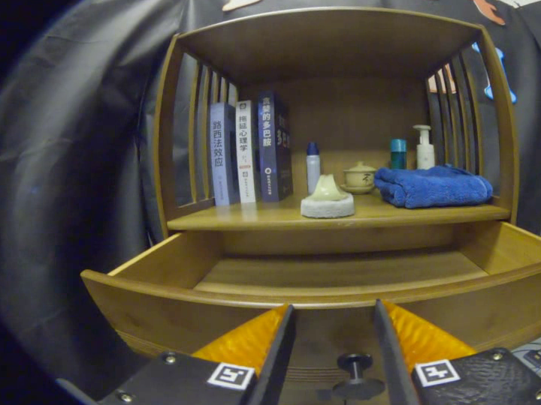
Question: Which has the larger depth value, the lidded ceramic jar seen at (359, 177) or the wooden drawer seen at (512, 301)?
A) the wooden drawer B) the lidded ceramic jar
Answer: B) the lidded ceramic jar

Question: Is it more than 20 cm from the camera to the spot at (288, 313)?
A) Yes B) No
Answer: B) No

Question: Which sits closer to the camera, the pump bottle seen at (424, 147) or the folded blue towel seen at (435, 186), in this frame?
A) the pump bottle B) the folded blue towel
Answer: B) the folded blue towel

Question: What is the depth value of the countertop seen at (271, 218)?
A) 72 cm B) 145 cm C) 36 cm D) 18 cm
Answer: C) 36 cm

Question: What depth does the camera see the spot at (432, 149) at?
A) 22 cm B) 49 cm C) 228 cm D) 105 cm
Answer: B) 49 cm

Question: The small bottle seen at (312, 166) — depth?
A) 109 cm B) 29 cm C) 56 cm D) 211 cm
Answer: C) 56 cm

Question: In this picture, how far from the camera is the spot at (400, 183)?
A) 15 cm B) 34 cm C) 22 cm
Answer: B) 34 cm

Question: Is the spot at (155, 223) nearer to the camera than the spot at (255, 58), or the other way round?
A) the spot at (255, 58) B) the spot at (155, 223)
Answer: A) the spot at (255, 58)

